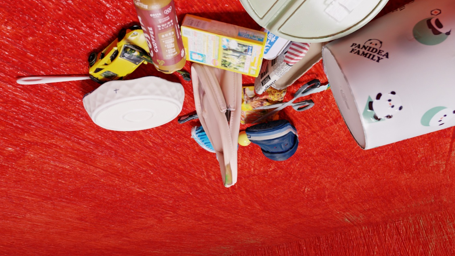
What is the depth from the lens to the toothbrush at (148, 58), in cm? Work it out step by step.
Edge pixels: (124, 46), (190, 76)
Actual span parallel to the image plane ≈ 13.0 cm
Apparent span = √((190 − 124)² + (76 − 46)²) = 72 px
Focal length ≈ 370 px
Depth = focal length × actual span / apparent span = 370 × 13.0 / 72 = 66.8 cm
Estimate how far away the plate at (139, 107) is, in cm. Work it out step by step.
Edge pixels: (83, 106), (184, 94)
Actual span parallel to the image plane ≈ 21.0 cm
Apparent span = √((184 − 83)² + (106 − 94)²) = 102 px
Depth = focal length × actual span / apparent span = 370 × 21.0 / 102 = 76.2 cm
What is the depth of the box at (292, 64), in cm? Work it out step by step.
Edge pixels: (254, 92), (322, 43)
Actual span parallel to the image plane ≈ 15.5 cm
Apparent span = √((322 − 254)² + (92 − 43)²) = 84 px
Depth = focal length × actual span / apparent span = 370 × 15.5 / 84 = 68.3 cm
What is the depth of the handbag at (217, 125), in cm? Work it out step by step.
Edge pixels: (225, 69), (225, 186)
Actual span parallel to the image plane ≈ 22.5 cm
Apparent span = 186 − 69 = 117 px
Depth = focal length × actual span / apparent span = 370 × 22.5 / 117 = 71.2 cm
